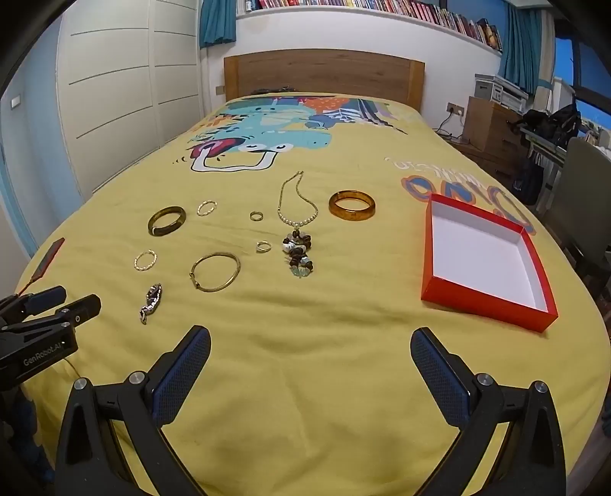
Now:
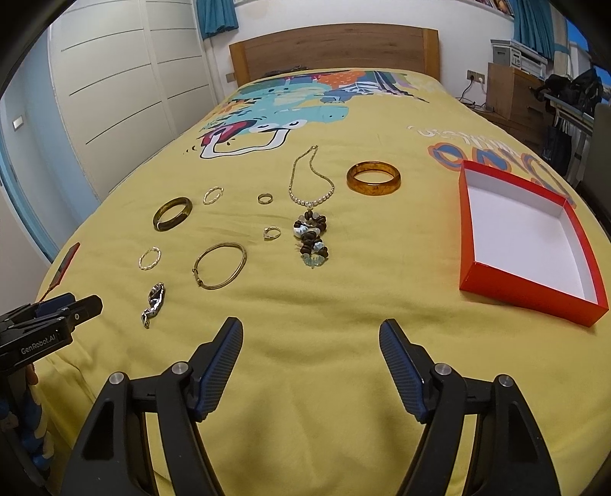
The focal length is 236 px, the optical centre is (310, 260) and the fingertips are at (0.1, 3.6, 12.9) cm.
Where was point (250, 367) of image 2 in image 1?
[248, 356]
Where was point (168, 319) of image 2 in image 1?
[166, 316]
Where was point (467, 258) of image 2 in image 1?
[427, 274]
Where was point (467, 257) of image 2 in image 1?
[428, 273]
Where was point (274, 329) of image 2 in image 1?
[268, 325]
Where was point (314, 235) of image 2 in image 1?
[301, 251]
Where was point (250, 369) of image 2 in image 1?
[248, 358]
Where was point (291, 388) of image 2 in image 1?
[284, 373]
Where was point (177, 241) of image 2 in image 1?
[173, 247]
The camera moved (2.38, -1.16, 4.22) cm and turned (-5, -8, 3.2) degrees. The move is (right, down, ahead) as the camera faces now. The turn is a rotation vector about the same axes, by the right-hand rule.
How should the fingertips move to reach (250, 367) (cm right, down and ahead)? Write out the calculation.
In image 1: (248, 356)
Lens distortion: significant, but it mostly cancels in the depth
Corrected for the turn = (248, 356) rotated by (5, 8, -3.2) degrees = (288, 333)
Shift in x = 288 − 250 = 38 px
Pixels from centre = 288 − 310 = -22 px
Depth = (focal length × move right − pixels from centre × move ahead) ÷ shift = (236 × 2.38 − (-22) × 4.22) ÷ 38 = (561.68 − (-92.84)) ÷ 38 = 654.52 ÷ 38 = 17.2 cm
Right of the camera ≈ -4.9 cm
Down from the camera ≈ 8.7 cm
Offset = (right, down, depth) − fingertips = (-4.9, 8.7, 17.2) − (0.1, 3.6, 12.9) = (-5.0, 5.1, 4.3) cm
Between the fingers? no
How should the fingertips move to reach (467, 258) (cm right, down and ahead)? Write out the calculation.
In image 1: (427, 274)
Lens distortion: significant, but it mostly cancels in the depth
Corrected for the turn = (427, 274) rotated by (5, 8, -3.2) degrees = (471, 246)
Shift in y = 246 − 258 = -12 px
Pixels from centre = 246 − 260 = -14 px
Depth = (focal length × move down − pixels from centre × move ahead) ÷ shift = (236 × (-1.16) − (-14) × 4.22) ÷ (-12) = (-273.76 − (-59.08)) ÷ (-12) = -214.68 ÷ (-12) = 17.9 cm
Right of the camera ≈ 14.2 cm
Down from the camera ≈ -0.1 cm
Offset = (right, down, depth) − fingertips = (14.2, -0.1, 17.9) − (0.1, 3.6, 12.9) = (14.1, -3.7, 5.0) cm
Between the fingers? no
